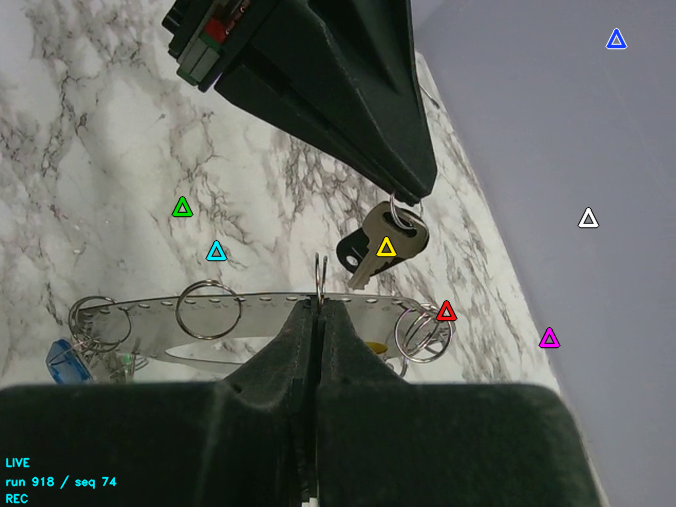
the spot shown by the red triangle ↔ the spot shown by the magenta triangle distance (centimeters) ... 24.6
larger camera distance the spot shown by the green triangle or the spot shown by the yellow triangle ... spot shown by the green triangle
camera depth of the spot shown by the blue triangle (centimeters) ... 58.0
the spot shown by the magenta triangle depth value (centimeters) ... 66.4
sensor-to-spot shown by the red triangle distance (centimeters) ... 53.6
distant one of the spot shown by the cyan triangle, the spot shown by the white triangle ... spot shown by the white triangle
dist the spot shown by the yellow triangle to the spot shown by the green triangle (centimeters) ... 26.0
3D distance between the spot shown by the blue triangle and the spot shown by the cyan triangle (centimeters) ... 62.3
